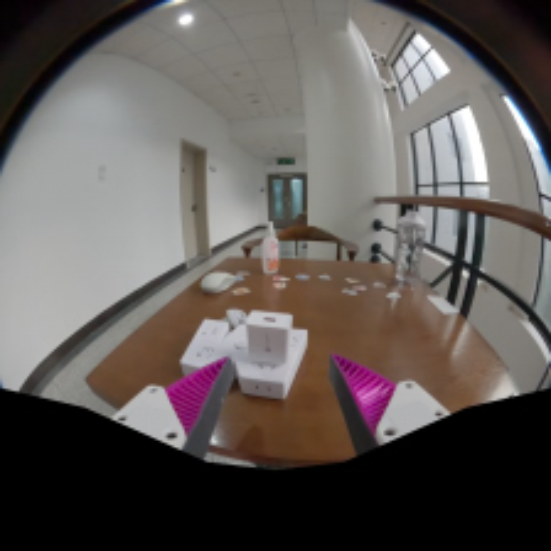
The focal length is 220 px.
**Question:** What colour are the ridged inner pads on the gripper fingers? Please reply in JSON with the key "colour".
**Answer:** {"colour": "magenta"}

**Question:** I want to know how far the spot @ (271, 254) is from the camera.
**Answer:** 59.4 cm.

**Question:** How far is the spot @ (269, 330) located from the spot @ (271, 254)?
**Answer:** 40.5 cm.

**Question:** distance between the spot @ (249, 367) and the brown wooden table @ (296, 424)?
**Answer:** 8.1 cm.

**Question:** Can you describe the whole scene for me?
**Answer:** A brown wooden table stands in a bright, white-walled corridor, with white boxes stacked near the gripper and a computer mouse, two bottles and many small flat pieces further back. A wooden chair sits at the far end, with a doorway down the hall behind it. On the right there is a railing with a wooden handrail and tall windows with dark frames.

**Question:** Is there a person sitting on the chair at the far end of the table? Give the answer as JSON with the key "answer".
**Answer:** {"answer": "no"}

